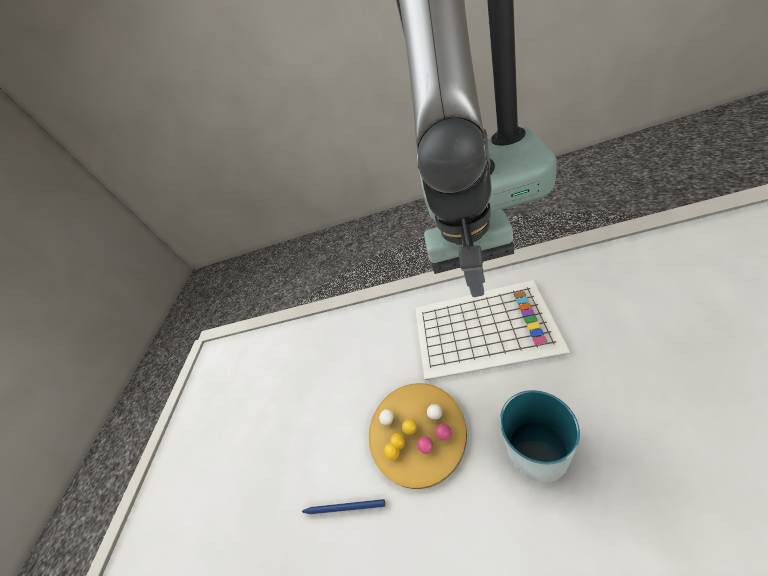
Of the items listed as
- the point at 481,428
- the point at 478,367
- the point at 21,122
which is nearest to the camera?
the point at 481,428

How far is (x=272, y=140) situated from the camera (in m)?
2.064

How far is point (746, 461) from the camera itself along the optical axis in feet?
1.296

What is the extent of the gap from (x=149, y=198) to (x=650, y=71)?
3355 millimetres

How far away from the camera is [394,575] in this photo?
433mm

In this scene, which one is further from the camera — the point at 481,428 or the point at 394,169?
the point at 394,169

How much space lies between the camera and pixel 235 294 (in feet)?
7.757

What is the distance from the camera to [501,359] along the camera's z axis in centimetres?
57.9

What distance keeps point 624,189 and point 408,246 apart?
4.112 ft

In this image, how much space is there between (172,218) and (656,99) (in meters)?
3.402

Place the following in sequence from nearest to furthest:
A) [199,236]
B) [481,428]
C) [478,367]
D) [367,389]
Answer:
[481,428]
[478,367]
[367,389]
[199,236]

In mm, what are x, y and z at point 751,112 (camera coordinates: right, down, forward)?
(2141, -1023, 1855)

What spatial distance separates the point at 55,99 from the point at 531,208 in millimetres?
2886

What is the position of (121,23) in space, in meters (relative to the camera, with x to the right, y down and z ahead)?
(-1.344, -1.354, 1.630)

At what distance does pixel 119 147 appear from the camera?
6.791ft

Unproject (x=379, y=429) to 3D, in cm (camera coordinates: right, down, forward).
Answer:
(-0.8, 24.8, 55.7)

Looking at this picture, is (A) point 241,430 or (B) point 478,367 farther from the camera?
(A) point 241,430

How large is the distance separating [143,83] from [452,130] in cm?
231.2

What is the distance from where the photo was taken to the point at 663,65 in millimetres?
1826

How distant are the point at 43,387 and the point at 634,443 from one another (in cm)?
249.3

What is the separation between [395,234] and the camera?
220.6 centimetres

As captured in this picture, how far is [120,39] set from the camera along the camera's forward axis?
1.676 meters

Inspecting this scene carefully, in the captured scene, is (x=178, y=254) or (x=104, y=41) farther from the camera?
(x=178, y=254)
